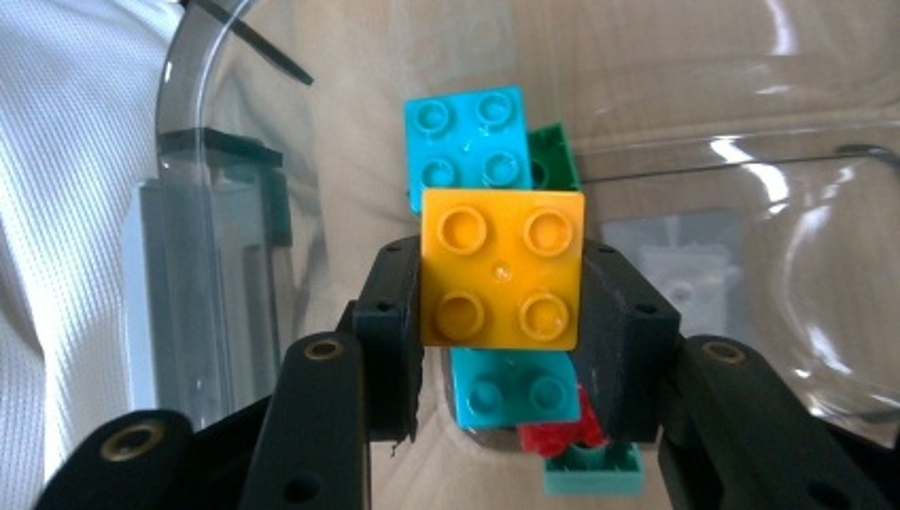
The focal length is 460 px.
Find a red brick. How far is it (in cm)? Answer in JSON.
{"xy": [557, 434], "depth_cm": 14.5}
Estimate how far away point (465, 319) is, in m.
0.10
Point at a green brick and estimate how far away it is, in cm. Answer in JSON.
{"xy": [555, 160], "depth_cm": 16.5}
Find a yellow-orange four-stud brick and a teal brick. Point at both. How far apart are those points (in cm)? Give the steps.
Yellow-orange four-stud brick: at (502, 266), depth ≈ 9.3 cm
Teal brick: at (468, 137), depth ≈ 12.0 cm
Offset across the image ≈ 3.3 cm
Depth offset = 12.0 - 9.3 = 2.7 cm
Distance = √(offset across the image² + depth offset²) = √(3.3² + 2.7²) = 4.3 cm
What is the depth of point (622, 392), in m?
0.08
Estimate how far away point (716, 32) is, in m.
0.18
